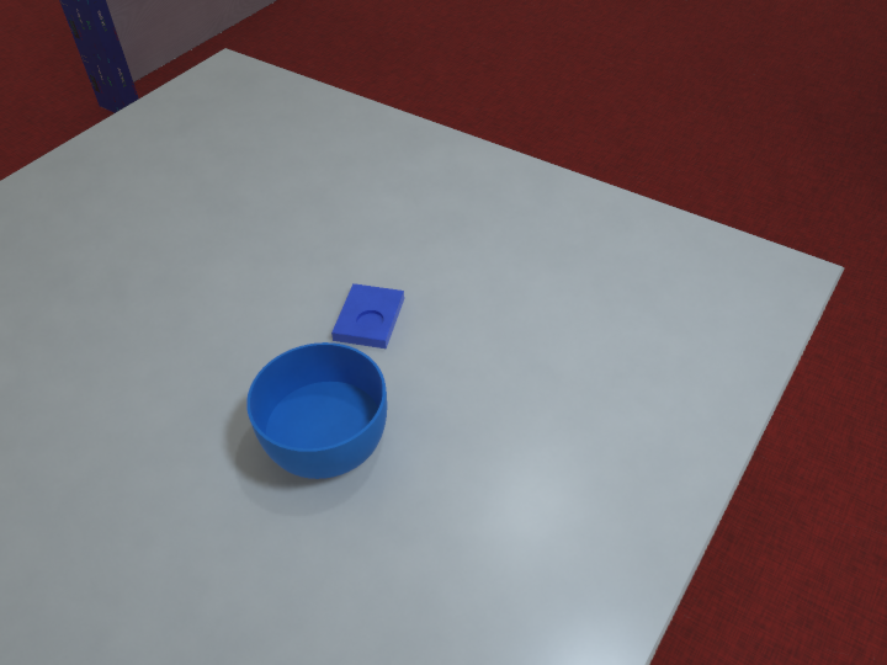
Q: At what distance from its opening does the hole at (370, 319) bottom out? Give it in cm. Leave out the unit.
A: 0.4
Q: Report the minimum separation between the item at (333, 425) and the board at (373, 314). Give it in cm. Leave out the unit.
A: 4.2
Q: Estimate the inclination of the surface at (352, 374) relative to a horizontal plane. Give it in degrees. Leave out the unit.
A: 80
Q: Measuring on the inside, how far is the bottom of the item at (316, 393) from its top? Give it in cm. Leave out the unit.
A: 4.1
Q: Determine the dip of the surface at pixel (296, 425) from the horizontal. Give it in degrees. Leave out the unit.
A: 0
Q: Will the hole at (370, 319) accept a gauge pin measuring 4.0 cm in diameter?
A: no
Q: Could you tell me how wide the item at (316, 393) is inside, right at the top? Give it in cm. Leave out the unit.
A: 10.0
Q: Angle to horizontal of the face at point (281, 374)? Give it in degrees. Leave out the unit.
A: 86
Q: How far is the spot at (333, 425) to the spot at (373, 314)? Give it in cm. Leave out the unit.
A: 12.3
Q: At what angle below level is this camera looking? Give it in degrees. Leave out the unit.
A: 47
